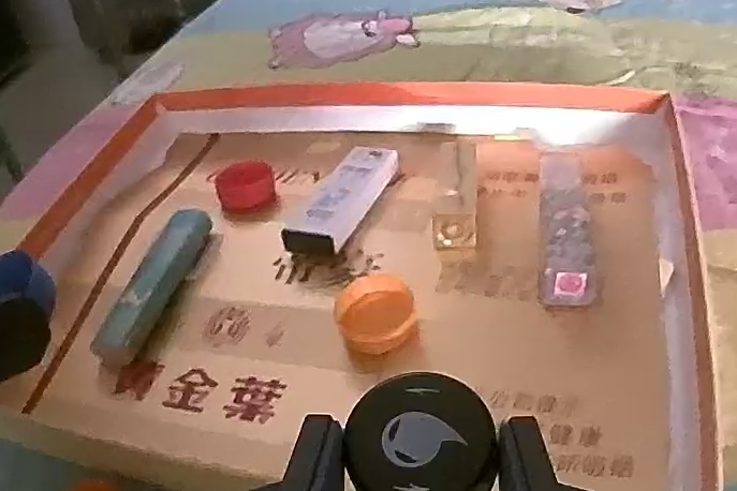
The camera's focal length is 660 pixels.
I need to know which of the black round lid and the orange cap at (374,310) is farther from the camera. the orange cap
Could you tell me the width of the orange cap at (374,310)? 0.030 m
Estimate, in the real 3D scene, the distance from the orange cap at (374,310) to the black round lid at (416,441). 0.130 m
